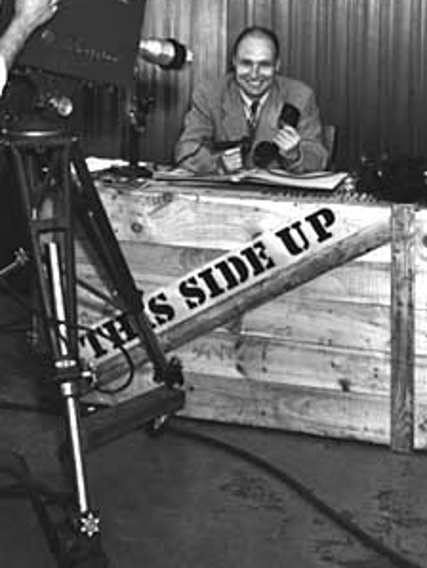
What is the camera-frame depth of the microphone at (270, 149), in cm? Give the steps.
Opposite edges: (294, 105), (260, 168)
Physical size across the view ≈ 22.8 cm
Size in pixels = √((294 - 260)² + (168 - 105)²) = 72 px
Focal length ≈ 1000 px
Depth = focal length × physical size / size in pixels = 1000 × 22.8 / 72 = 316.7 cm
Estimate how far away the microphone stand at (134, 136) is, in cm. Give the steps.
Opposite edges: (148, 97), (130, 179)
Physical size across the view ≈ 25.6 cm
Size in pixels = √((148 - 130)² + (179 - 97)²) = 84 px
Depth = focal length × physical size / size in pixels = 1000 × 25.6 / 84 = 304.8 cm
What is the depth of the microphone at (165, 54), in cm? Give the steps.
Opposite edges: (138, 52), (193, 55)
Physical size across the view ≈ 15.7 cm
Size in pixels = √((193 - 138)² + (55 - 52)²) = 55 px
Depth = focal length × physical size / size in pixels = 1000 × 15.7 / 55 = 285.5 cm
